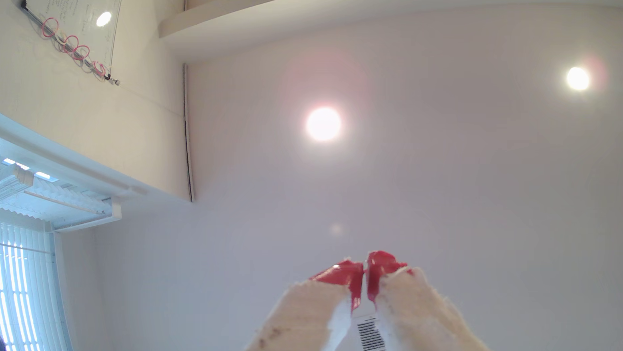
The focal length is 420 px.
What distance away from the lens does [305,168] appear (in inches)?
45.15

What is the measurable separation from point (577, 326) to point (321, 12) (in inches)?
47.72

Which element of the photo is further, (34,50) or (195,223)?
(195,223)

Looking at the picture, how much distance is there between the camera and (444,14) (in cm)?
113.4

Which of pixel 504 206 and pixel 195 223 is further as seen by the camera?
pixel 195 223

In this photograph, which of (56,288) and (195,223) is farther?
(195,223)

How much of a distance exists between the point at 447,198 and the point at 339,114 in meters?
0.380

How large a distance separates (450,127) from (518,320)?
1.918 ft

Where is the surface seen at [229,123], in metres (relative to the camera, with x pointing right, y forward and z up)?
(-0.251, 1.227, 0.157)

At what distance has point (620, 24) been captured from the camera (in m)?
0.973

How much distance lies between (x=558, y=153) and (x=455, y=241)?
407mm

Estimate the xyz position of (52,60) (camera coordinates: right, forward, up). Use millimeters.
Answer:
(-545, 646, 242)

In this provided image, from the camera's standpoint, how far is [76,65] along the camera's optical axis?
0.732 meters

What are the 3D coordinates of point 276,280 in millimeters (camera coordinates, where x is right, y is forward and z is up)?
(-98, 1112, -290)

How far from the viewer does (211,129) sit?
123.9cm

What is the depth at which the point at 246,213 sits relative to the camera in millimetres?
1162

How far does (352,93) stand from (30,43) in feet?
2.950

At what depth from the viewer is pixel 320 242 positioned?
3.624 feet

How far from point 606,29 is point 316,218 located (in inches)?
47.58

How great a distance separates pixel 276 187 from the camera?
1.157 metres

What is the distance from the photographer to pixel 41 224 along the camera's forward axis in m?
0.927
